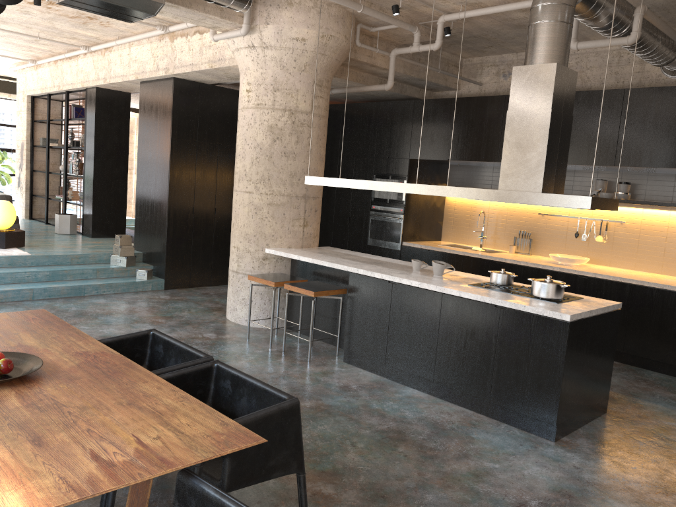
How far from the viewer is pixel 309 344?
5664 mm

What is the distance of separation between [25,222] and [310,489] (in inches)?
421

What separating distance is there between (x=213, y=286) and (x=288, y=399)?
655 cm

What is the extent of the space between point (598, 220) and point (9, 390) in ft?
23.3

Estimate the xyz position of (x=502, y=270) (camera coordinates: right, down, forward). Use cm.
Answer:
(146, 15, 521)

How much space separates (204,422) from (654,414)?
4.25m

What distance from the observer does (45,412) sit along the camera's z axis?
90.7 inches

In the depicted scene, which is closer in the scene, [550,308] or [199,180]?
[550,308]

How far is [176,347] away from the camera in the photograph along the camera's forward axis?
3.46 metres

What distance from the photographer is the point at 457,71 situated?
9.00 m

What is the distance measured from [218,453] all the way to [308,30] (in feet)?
17.0

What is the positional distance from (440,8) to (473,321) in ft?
12.6

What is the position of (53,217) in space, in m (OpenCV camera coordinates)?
(-6.21, -0.78, 12.77)

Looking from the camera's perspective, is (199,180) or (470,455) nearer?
(470,455)

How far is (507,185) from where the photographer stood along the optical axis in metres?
4.77

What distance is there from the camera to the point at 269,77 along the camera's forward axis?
21.3 ft

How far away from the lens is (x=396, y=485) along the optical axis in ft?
11.4

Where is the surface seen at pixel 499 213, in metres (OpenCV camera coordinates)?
(2.39, -0.59, 8.67)

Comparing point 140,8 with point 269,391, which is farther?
point 140,8

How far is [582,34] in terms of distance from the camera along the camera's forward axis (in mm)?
7230

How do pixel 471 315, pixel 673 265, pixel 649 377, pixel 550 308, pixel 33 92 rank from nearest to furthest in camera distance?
pixel 550 308, pixel 471 315, pixel 649 377, pixel 673 265, pixel 33 92

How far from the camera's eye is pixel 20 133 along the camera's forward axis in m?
12.4

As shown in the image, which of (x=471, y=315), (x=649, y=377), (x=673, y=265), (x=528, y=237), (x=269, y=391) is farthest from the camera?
(x=528, y=237)
